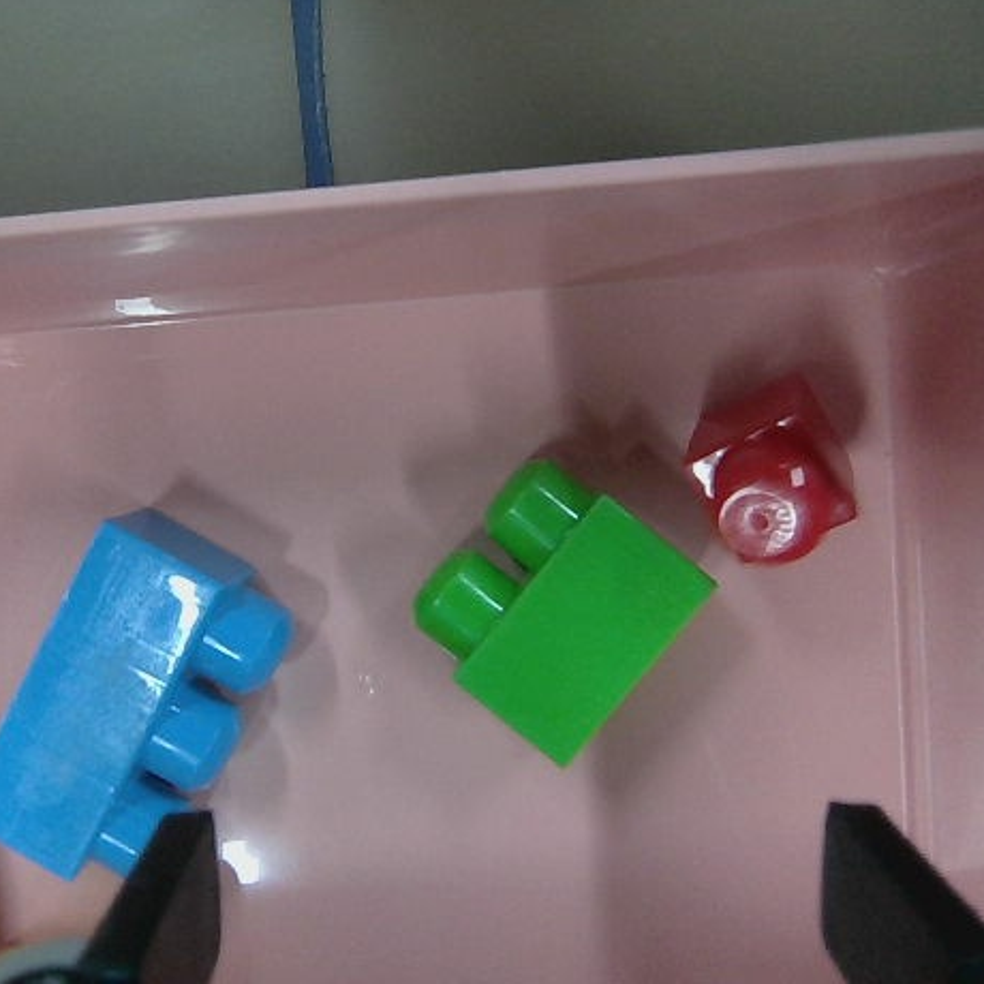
alignment offset from the gripper's centerline to the green brick = 1.7 centimeters to the right, 0.4 centimeters up
fingertip plane to the green brick = 9.6 centimeters
